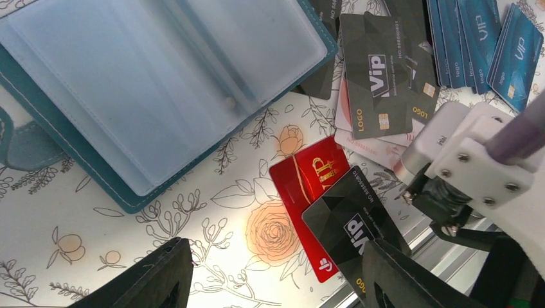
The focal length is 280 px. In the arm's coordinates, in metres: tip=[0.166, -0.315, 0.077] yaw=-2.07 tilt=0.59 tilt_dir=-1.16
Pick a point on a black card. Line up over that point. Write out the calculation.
Black card: pixel (347, 218)
Spot straight below the gripper: (232, 215)
Offset right in the image ≈ 0.078 m
Offset up in the image ≈ -0.009 m
Image right, in the arm's axes = (cos(yaw), sin(yaw)) = (cos(-2.07), sin(-2.07)) = (-0.479, -0.878)
Image up, in the arm's axes = (-sin(yaw), cos(yaw)) = (0.878, -0.479)
Move = offset right * image right + offset up * image up = 0.078 * (-0.479, -0.878) + (-0.009) * (0.878, -0.479) = (-0.045, -0.064) m
Goal = tip + move = (0.166, -0.315) + (-0.045, -0.064) = (0.121, -0.379) m
Length of the move = sqrt((-0.045)^2 + (-0.064)^2) = 0.078 m
Lined up before moving (within 0.02 m)? 0.078 >= 0.02, so no
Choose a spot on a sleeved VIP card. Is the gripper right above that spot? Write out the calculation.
Sleeved VIP card: pixel (375, 62)
Spot straight below the gripper: (232, 215)
Offset right in the image ≈ 0.103 m
Offset up in the image ≈ 0.099 m
Image right, in the arm's axes = (cos(yaw), sin(yaw)) = (cos(-2.07), sin(-2.07)) = (-0.479, -0.878)
Image up, in the arm's axes = (-sin(yaw), cos(yaw)) = (0.878, -0.479)
Move = offset right * image right + offset up * image up = 0.103 * (-0.479, -0.878) + 0.099 * (0.878, -0.479) = (0.038, -0.138) m
Goal = tip + move = (0.166, -0.315) + (0.038, -0.138) = (0.204, -0.453) m
Length of the move = sqrt(0.038^2 + (-0.138)^2) = 0.143 m
Lined up (within 0.02 m)? 0.143 >= 0.02, so no
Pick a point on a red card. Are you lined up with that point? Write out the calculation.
Red card: pixel (305, 173)
Spot straight below the gripper: (232, 215)
Offset right in the image ≈ 0.048 m
Offset up in the image ≈ 0.023 m
Image right, in the arm's axes = (cos(yaw), sin(yaw)) = (cos(-2.07), sin(-2.07)) = (-0.479, -0.878)
Image up, in the arm's axes = (-sin(yaw), cos(yaw)) = (0.878, -0.479)
Move = offset right * image right + offset up * image up = 0.048 * (-0.479, -0.878) + 0.023 * (0.878, -0.479) = (-0.003, -0.053) m
Goal = tip + move = (0.166, -0.315) + (-0.003, -0.053) = (0.163, -0.368) m
Length of the move = sqrt((-0.003)^2 + (-0.053)^2) = 0.053 m
Lined up (within 0.02 m)? 0.053 >= 0.02, so no
